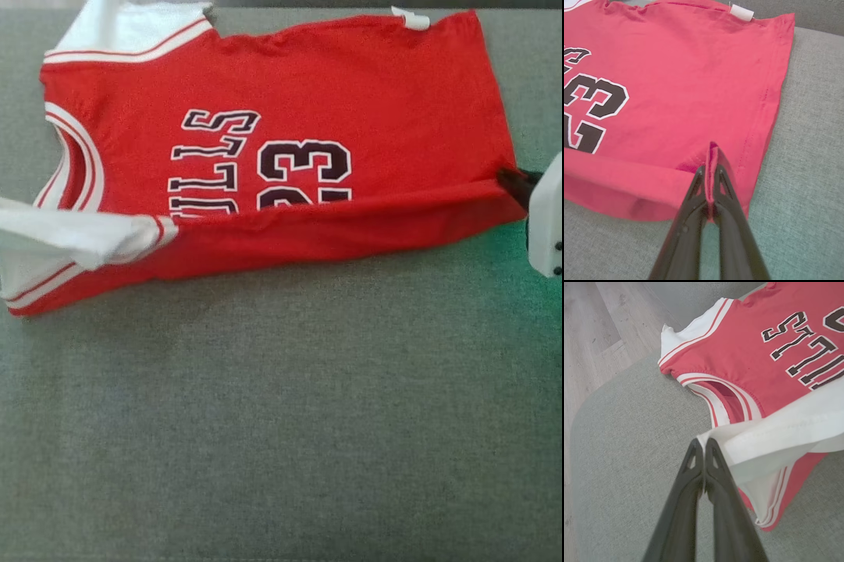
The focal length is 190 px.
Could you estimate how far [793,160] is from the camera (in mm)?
147

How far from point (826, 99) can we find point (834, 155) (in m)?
0.05

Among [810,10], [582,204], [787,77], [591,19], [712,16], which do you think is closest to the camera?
[582,204]

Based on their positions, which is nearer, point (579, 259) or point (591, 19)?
point (579, 259)

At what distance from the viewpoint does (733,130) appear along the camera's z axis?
0.525 feet

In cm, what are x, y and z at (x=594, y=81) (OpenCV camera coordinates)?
(-11.6, -6.2, 20.8)

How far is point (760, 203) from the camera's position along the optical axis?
5.39 inches

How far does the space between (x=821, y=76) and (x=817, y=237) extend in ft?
0.47

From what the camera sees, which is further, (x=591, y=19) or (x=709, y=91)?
(x=591, y=19)

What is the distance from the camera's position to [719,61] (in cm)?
20.0

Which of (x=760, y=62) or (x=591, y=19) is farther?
(x=591, y=19)

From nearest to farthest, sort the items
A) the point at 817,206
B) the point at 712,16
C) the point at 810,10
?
the point at 817,206
the point at 712,16
the point at 810,10

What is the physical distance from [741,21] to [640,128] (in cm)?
16.6

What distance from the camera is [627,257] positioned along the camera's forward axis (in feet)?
0.45

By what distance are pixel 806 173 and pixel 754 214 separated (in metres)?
0.05

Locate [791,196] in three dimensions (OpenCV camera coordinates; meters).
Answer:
(0.064, 0.041, 0.136)

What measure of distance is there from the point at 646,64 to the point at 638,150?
0.10 metres

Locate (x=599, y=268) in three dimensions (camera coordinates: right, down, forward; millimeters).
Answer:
(-79, 97, 137)

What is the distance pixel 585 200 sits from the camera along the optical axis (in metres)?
0.15

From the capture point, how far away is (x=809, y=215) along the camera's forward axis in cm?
12.9

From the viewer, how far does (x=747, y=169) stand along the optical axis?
14.2cm

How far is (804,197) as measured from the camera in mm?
134
